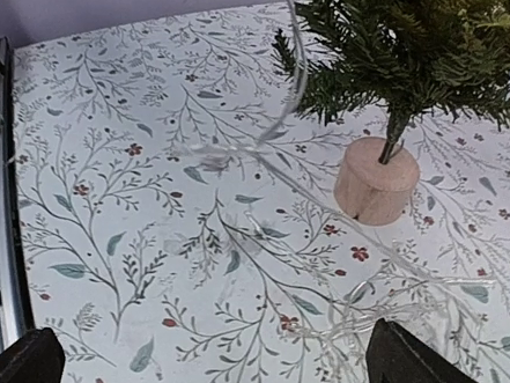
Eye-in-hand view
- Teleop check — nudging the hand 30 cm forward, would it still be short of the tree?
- no
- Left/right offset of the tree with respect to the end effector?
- right by 12.7 cm
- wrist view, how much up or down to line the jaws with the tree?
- up by 7.9 cm
